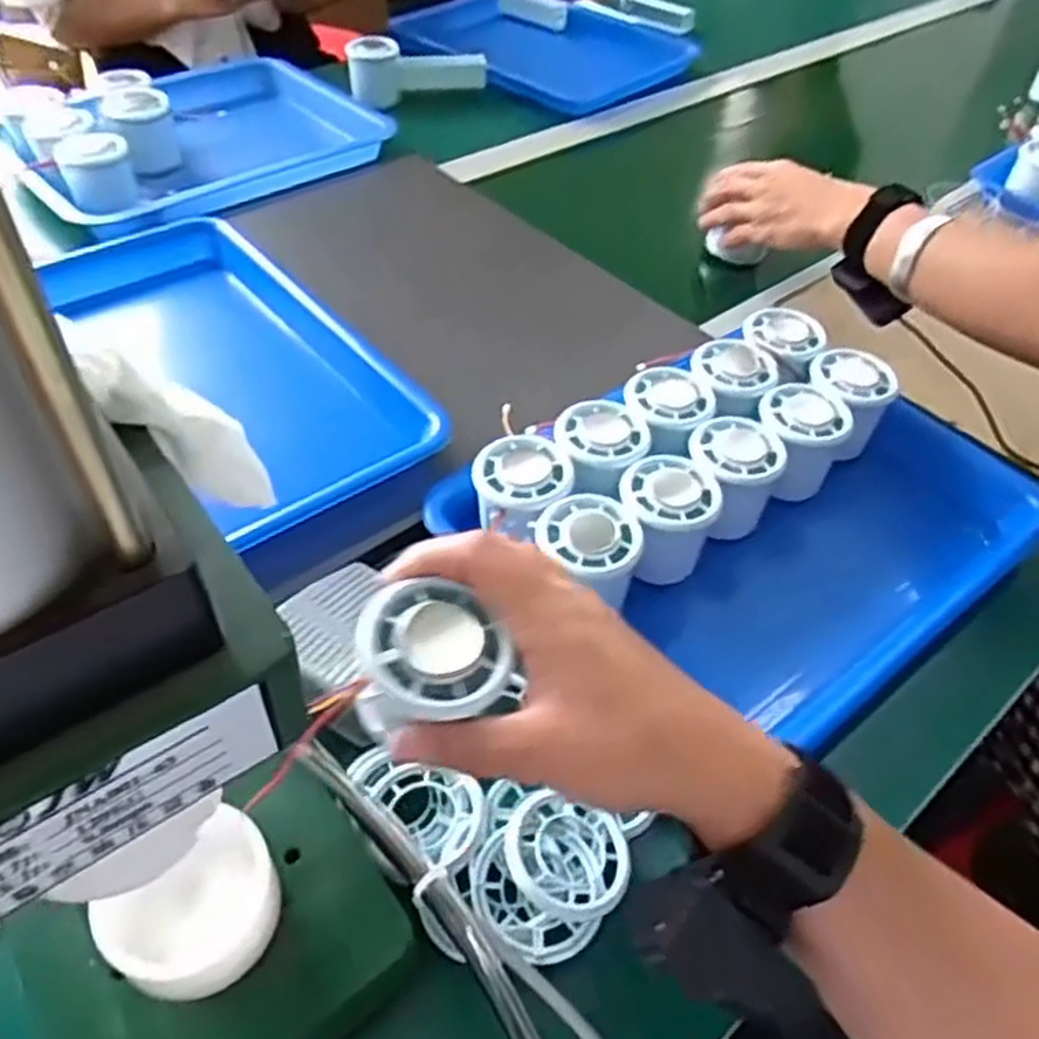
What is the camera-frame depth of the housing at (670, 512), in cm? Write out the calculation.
Opposite edges: (670, 455), (670, 585)
Actual span across the line of sight ≈ 7.6 cm
Apparent span = 585 − 455 = 130 px
Focal length ≈ 840 px
Distance = focal length × actual span ÷ apparent span = 840 × 7.6 ÷ 130 = 49.1 cm
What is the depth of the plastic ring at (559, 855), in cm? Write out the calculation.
Opposite edges: (564, 798), (564, 920)
Actual span across the line of sight ≈ 5.4 cm
Apparent span = 920 − 798 = 122 px
Distance = focal length × actual span ÷ apparent span = 840 × 5.4 ÷ 122 = 37.2 cm
